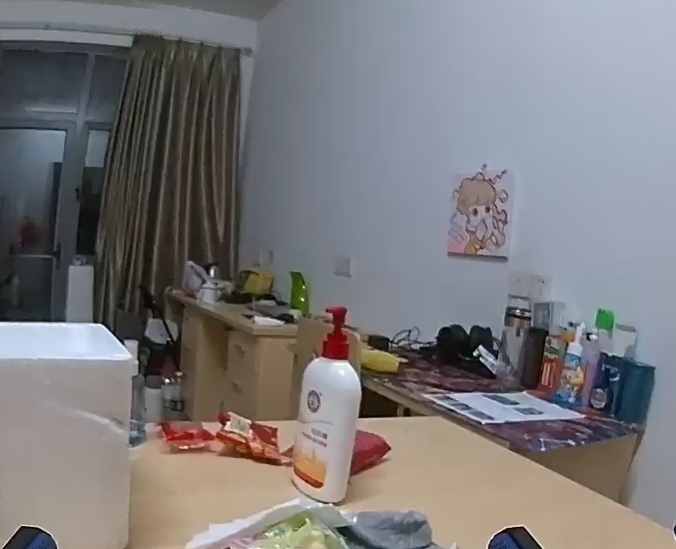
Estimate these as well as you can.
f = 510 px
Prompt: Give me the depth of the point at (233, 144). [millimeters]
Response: 3924 mm

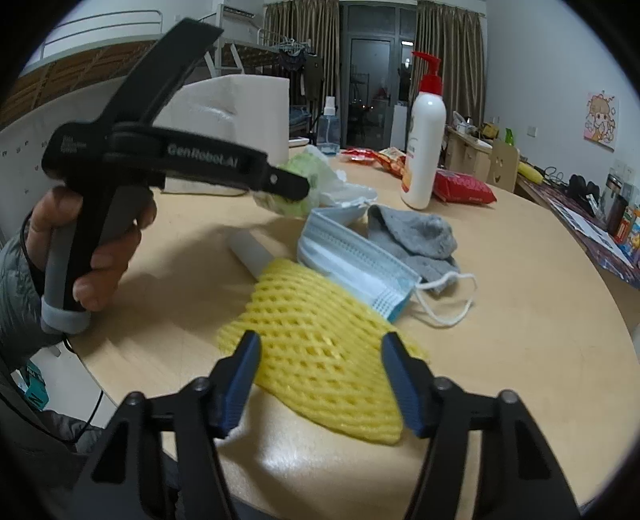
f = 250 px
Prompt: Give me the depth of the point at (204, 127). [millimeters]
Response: 238 mm

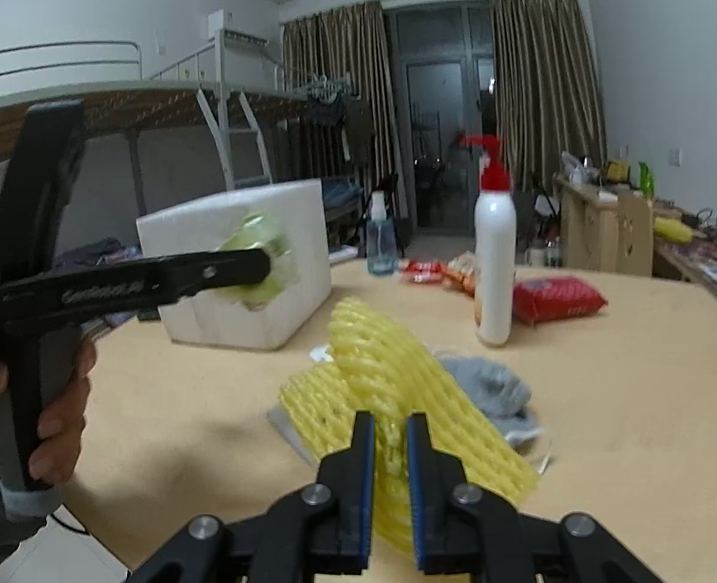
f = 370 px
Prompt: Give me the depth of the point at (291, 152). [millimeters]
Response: 4076 mm

